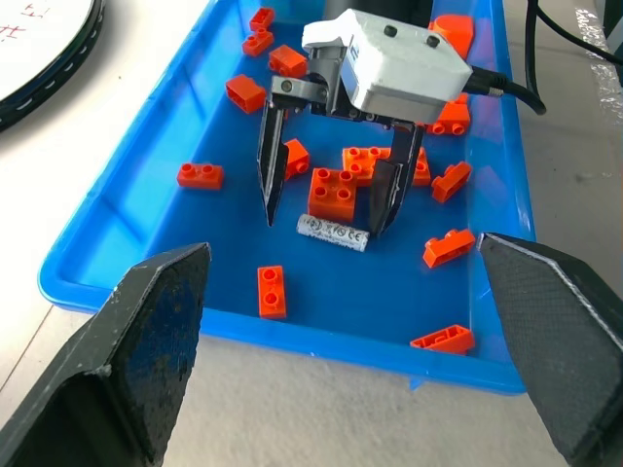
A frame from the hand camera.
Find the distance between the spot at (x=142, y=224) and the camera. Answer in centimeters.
Approximately 23.4 centimeters.
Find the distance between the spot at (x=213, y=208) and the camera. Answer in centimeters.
Approximately 25.7 centimeters.
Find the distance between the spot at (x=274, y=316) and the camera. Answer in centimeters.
Approximately 21.8 centimeters.
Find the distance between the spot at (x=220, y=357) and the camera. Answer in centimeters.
Approximately 21.8 centimeters.
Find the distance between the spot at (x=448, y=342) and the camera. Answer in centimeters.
Approximately 19.6 centimeters.
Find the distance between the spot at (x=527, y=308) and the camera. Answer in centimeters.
Approximately 8.0 centimeters.
